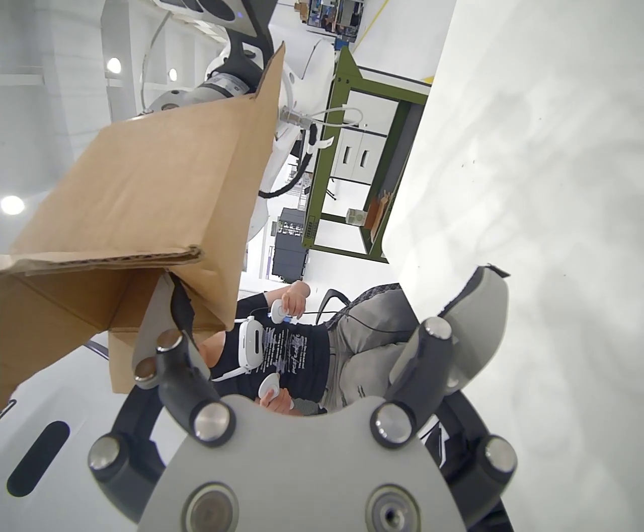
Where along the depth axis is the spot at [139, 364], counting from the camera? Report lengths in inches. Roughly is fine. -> Looks like 3 in.
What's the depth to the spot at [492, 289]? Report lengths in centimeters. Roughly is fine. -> 8 cm.
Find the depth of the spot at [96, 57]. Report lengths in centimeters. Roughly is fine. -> Estimated at 328 cm.
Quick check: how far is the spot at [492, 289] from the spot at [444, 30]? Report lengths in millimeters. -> Around 2208 mm.
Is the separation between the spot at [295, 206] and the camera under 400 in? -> yes
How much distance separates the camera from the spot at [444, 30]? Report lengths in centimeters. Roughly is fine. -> I'd say 147 cm.
